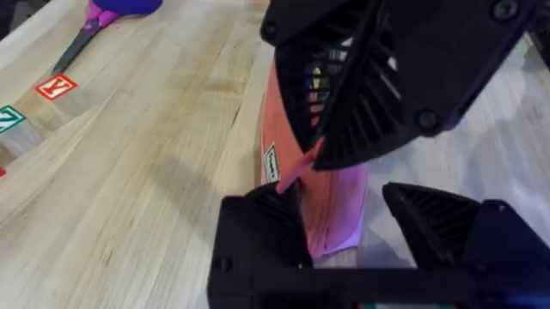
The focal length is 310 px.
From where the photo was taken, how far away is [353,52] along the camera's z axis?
11.7cm

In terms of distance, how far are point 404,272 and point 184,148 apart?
245 mm

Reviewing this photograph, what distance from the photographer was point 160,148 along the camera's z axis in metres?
0.304

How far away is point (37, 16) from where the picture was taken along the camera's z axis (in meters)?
0.421

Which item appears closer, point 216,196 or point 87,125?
point 216,196

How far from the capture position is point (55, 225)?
257mm

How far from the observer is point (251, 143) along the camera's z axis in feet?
1.021

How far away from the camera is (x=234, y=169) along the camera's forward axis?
29.3 centimetres

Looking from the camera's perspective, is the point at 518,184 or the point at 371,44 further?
the point at 518,184

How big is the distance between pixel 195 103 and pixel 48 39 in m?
0.223

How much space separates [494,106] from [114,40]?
0.462 m

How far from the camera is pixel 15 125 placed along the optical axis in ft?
0.901

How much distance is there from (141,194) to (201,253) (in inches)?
3.09

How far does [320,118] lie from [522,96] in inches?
14.05

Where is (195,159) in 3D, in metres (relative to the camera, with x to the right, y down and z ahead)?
(-0.073, 0.001, 0.299)

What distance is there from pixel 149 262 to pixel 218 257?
14.4 centimetres

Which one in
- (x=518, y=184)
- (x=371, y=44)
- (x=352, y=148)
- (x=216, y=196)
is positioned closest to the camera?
(x=371, y=44)

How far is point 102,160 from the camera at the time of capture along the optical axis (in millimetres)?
294

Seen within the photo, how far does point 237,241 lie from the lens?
0.133 meters

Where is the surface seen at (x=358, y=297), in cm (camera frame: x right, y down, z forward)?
(2.8, 4.5, 10.2)

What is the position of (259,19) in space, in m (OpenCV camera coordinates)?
(-0.017, -0.193, 0.435)

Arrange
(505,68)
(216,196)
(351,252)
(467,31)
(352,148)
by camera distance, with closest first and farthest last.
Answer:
1. (467,31)
2. (352,148)
3. (351,252)
4. (216,196)
5. (505,68)

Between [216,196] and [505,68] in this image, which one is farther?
[505,68]
